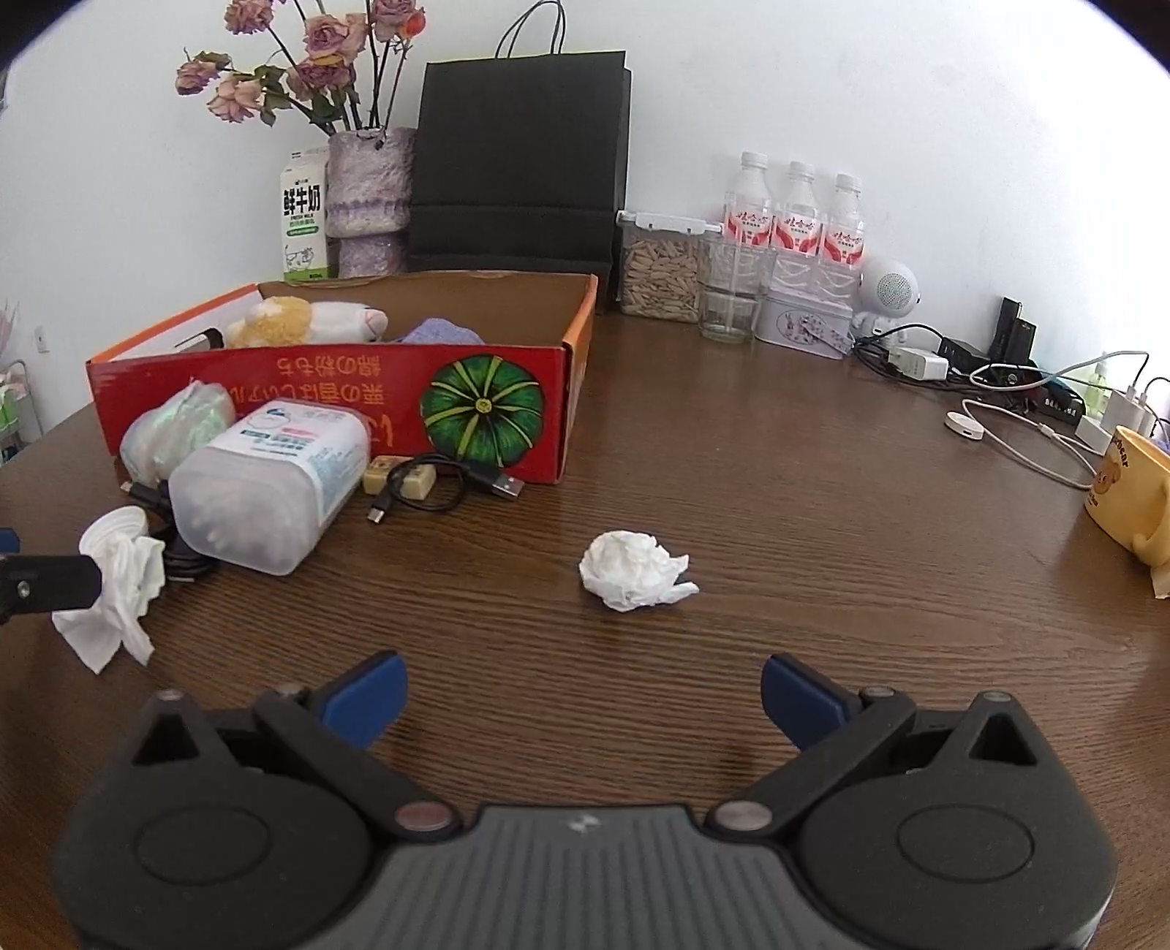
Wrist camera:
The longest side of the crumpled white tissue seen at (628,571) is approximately 3.9 centimeters.
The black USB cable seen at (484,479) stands 1.6 centimeters high.
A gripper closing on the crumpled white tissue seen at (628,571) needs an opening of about 2.8 centimeters.
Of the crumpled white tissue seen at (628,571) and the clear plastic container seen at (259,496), the crumpled white tissue is less tall.
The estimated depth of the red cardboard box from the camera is 24.0 centimeters.
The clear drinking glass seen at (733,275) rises 9.2 centimeters from the table.
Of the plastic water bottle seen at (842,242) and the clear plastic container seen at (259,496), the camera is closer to the clear plastic container.
